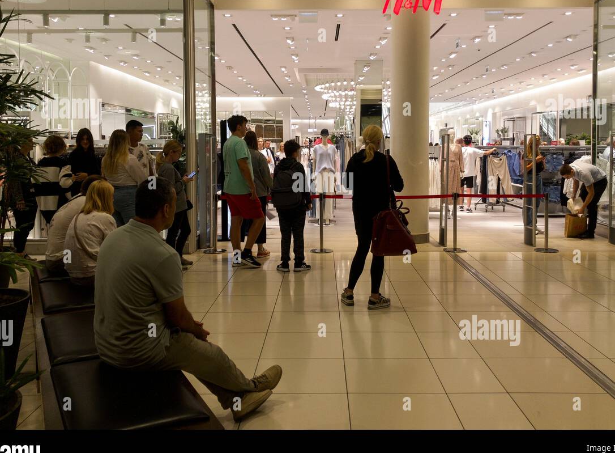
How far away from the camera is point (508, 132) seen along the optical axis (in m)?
20.2

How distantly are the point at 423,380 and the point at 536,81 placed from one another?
63.3ft

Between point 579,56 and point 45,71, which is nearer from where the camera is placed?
point 45,71

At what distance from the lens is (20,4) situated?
302 inches

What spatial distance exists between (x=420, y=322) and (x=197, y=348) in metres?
2.41

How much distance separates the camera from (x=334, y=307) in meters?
5.26

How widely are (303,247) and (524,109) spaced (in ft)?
60.8

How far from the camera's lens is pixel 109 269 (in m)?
2.60

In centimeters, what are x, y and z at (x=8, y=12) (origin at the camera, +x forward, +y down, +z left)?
(763, -265, 369)

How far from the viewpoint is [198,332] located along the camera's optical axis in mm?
2822

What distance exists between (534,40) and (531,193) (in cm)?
574

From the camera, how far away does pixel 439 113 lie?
3587cm

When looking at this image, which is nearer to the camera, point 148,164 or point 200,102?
point 148,164

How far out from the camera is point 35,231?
8.10 metres

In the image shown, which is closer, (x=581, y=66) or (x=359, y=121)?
(x=359, y=121)

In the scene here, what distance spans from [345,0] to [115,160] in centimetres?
424

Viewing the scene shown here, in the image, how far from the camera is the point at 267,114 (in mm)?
22861

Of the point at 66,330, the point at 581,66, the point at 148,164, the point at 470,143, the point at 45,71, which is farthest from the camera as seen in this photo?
the point at 581,66

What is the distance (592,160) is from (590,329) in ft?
18.4

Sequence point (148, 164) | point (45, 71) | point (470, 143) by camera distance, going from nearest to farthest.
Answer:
point (148, 164), point (45, 71), point (470, 143)

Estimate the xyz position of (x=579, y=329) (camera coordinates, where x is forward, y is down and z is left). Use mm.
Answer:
(4524, 758, -2010)

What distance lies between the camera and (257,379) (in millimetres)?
3180

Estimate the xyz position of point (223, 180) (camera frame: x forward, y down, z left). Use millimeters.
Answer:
(7871, -594, 1073)
